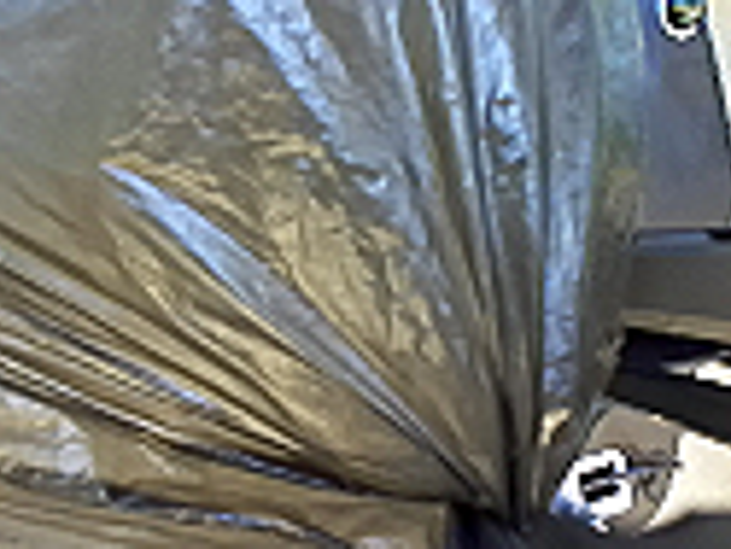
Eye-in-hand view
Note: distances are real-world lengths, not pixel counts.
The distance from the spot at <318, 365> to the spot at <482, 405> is 1.6 inches.
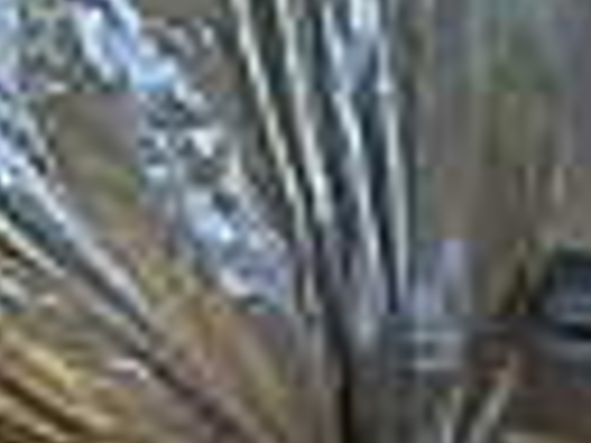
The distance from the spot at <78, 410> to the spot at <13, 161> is 1.5 inches.
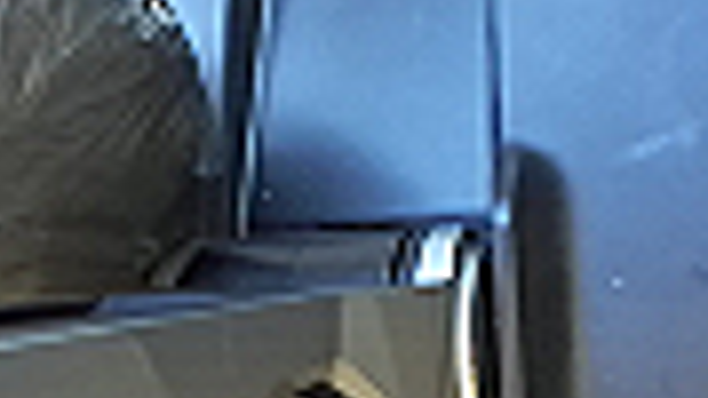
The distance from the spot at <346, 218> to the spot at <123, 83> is 7.9 inches.
